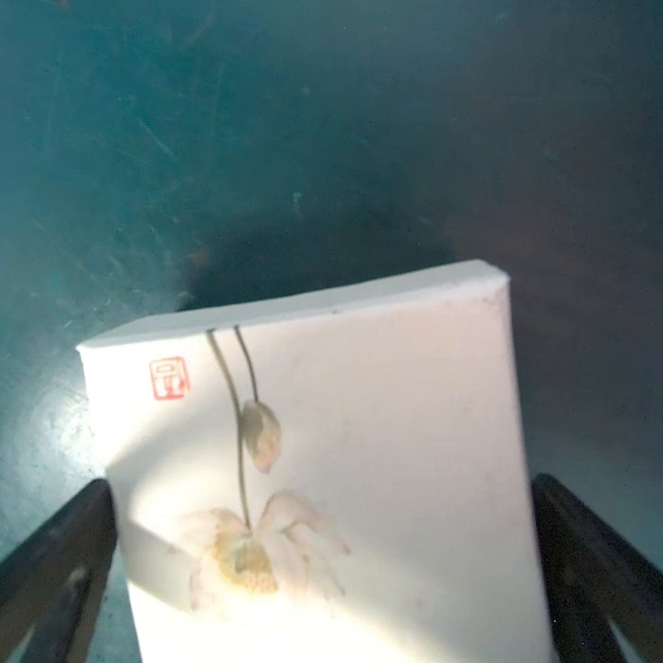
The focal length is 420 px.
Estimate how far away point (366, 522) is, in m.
0.073
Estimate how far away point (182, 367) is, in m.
0.076
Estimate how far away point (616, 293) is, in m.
0.104
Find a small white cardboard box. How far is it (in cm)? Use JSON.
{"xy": [363, 448], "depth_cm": 7.2}
